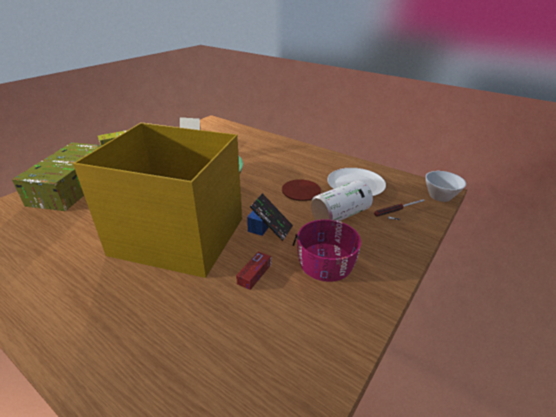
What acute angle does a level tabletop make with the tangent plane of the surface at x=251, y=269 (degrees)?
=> 1 degree
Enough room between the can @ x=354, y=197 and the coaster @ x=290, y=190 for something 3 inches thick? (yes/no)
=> no
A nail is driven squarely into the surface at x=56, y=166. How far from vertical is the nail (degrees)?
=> 0 degrees
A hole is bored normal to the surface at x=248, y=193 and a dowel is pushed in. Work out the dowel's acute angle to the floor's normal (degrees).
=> 0 degrees
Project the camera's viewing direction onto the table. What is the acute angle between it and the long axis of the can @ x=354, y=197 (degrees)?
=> 55 degrees
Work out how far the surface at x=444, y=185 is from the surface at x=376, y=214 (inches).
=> 9 inches
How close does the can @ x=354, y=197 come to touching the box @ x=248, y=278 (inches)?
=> 6 inches
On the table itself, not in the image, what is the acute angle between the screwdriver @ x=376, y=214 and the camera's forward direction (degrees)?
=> 65 degrees
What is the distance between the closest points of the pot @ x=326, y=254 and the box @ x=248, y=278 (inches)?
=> 2 inches
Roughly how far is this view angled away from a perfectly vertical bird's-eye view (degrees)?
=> 56 degrees
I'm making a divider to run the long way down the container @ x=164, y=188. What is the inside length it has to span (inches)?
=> 8 inches
